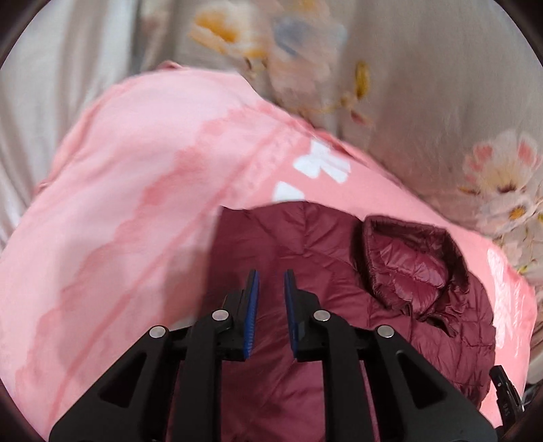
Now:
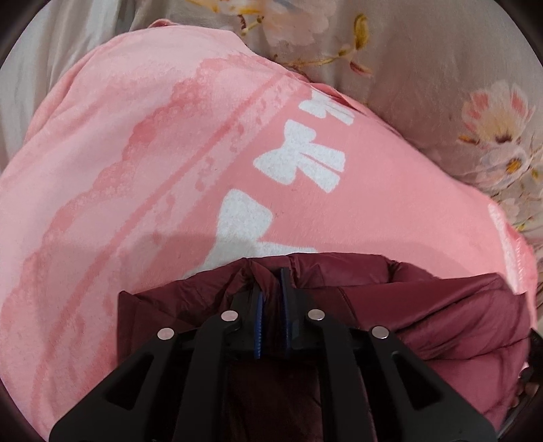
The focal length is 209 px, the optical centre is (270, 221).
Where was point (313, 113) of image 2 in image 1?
[306, 173]
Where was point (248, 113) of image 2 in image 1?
[242, 178]
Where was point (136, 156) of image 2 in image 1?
[146, 218]
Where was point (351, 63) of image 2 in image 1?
[352, 112]
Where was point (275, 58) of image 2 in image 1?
[280, 103]
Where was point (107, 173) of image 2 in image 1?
[124, 231]
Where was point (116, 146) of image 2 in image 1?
[130, 206]
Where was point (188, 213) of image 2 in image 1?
[185, 276]
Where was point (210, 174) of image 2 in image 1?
[204, 242]
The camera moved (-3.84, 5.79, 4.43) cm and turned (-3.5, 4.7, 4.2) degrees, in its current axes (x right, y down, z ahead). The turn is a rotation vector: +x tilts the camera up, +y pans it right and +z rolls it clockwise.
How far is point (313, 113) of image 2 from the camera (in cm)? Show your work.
In image 1: (306, 173)
Lens distortion: too large to triangulate
Estimated depth ≈ 27.1 cm
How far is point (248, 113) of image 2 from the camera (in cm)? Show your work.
In image 1: (242, 178)
Lens distortion: too large to triangulate
Estimated depth ≈ 22.6 cm
